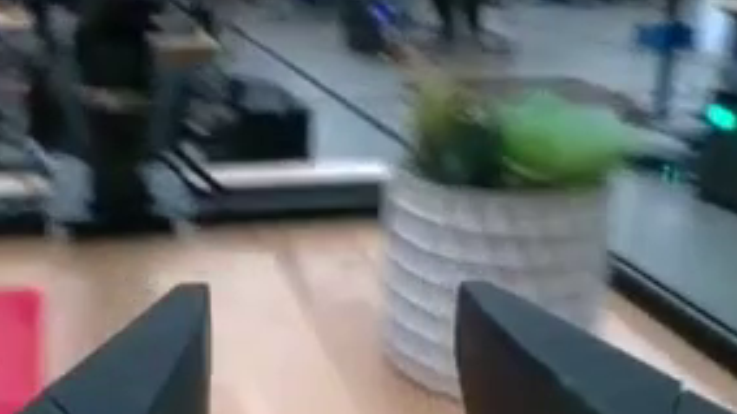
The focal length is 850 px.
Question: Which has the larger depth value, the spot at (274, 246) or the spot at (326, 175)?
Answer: the spot at (326, 175)

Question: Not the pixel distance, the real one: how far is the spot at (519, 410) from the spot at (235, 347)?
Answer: 47.1 centimeters

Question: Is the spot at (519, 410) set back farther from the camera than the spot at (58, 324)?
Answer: no

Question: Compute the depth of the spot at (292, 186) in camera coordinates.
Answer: 86.0 centimeters

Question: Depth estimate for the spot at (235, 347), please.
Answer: 54.7 centimeters

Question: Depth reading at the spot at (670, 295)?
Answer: 64.4 centimeters

